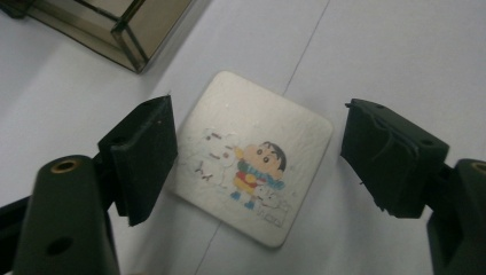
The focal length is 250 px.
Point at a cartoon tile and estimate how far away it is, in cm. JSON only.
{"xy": [253, 139], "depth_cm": 10.7}
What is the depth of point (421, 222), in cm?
10.1
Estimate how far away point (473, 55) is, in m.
0.12
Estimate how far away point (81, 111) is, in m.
0.11
